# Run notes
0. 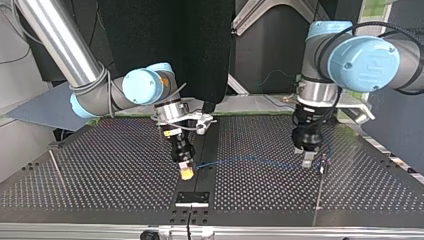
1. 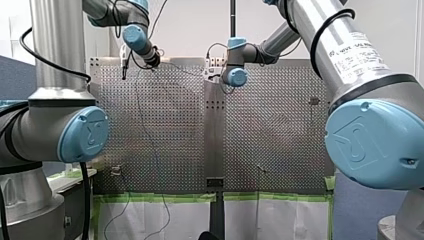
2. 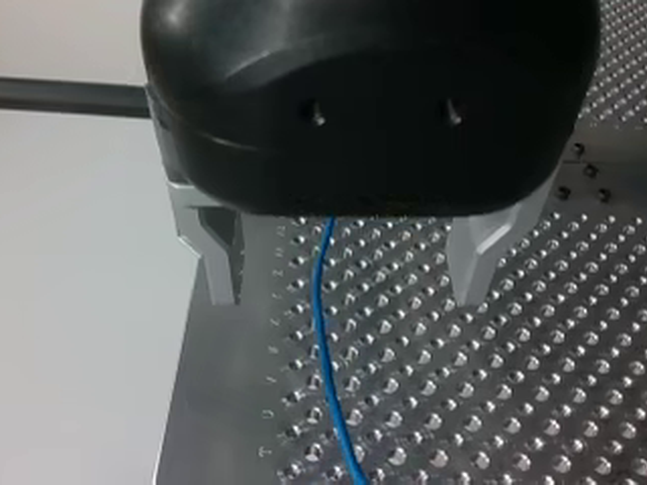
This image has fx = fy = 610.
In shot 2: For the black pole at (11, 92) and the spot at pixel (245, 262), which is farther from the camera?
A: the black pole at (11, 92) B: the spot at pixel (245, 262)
A: the black pole at (11, 92)
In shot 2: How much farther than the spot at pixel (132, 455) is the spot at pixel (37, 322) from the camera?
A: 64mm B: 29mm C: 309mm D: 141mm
A: 64mm
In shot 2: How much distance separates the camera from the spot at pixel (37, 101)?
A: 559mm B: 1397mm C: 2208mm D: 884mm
A: 559mm
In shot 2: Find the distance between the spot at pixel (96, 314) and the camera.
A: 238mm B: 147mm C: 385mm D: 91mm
C: 385mm
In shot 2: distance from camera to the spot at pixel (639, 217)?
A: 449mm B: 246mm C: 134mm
A: 449mm
